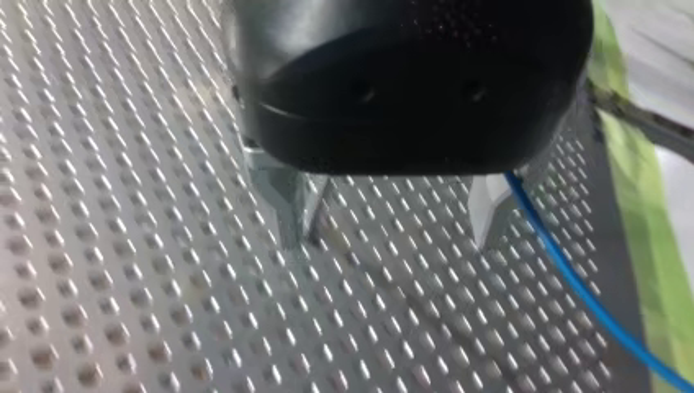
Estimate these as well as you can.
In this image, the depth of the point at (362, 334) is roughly 0.261 m.
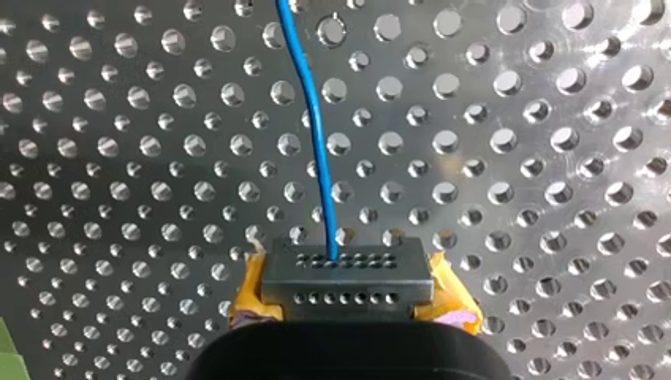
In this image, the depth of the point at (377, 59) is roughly 0.168 m.
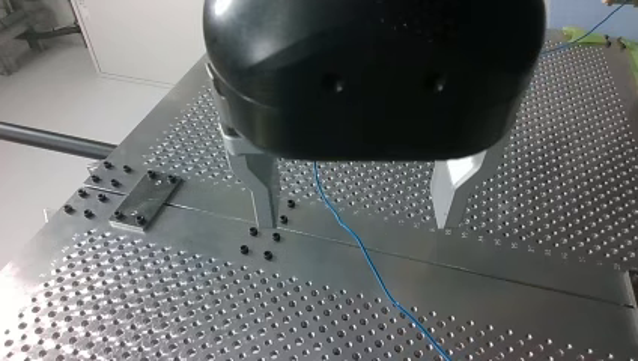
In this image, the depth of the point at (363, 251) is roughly 0.556 m.
